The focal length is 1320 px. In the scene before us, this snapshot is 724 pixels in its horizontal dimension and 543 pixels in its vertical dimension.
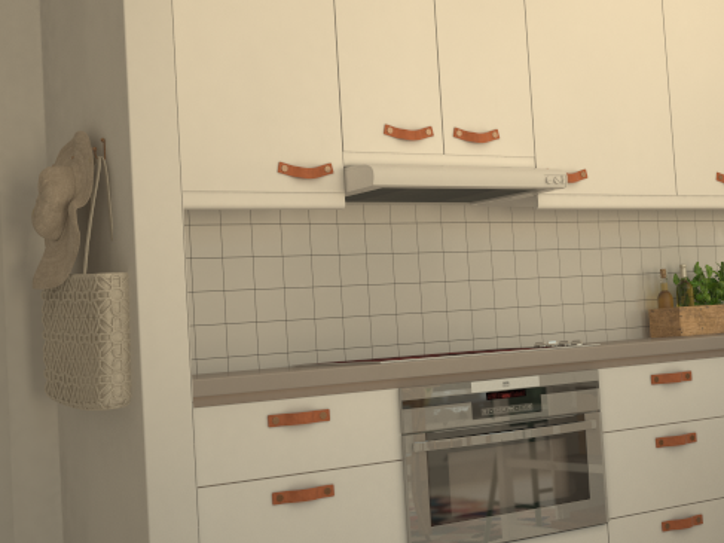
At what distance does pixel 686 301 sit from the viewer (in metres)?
4.59

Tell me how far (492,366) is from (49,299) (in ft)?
3.85

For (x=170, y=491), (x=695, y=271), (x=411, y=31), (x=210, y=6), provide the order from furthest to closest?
(x=695, y=271) > (x=411, y=31) > (x=210, y=6) > (x=170, y=491)

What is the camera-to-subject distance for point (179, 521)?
314 centimetres

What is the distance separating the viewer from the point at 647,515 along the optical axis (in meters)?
3.92

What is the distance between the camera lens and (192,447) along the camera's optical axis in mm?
3165

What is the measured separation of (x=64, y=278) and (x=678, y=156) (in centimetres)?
214

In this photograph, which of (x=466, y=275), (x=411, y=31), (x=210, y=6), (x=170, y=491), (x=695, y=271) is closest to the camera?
(x=170, y=491)

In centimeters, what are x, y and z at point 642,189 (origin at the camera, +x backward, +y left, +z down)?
(-431, -93, -27)

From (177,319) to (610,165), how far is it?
1.70 meters

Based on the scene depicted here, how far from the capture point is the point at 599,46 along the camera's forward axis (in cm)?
426

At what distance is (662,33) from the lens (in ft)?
14.5

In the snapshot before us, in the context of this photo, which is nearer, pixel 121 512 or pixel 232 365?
pixel 121 512

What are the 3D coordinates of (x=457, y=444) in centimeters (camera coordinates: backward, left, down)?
(-356, -26, 46)

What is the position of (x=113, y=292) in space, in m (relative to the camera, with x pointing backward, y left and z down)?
(-3.15, 0.57, 0.05)

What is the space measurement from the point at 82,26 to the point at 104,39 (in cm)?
16

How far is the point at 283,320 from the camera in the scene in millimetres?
3989

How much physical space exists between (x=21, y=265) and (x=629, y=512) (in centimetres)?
186

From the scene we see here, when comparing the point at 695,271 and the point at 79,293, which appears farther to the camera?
the point at 695,271

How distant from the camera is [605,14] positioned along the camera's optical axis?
14.1ft

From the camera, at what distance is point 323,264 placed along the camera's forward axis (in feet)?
13.3

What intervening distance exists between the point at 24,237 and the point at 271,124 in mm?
713

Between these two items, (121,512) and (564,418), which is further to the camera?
(564,418)
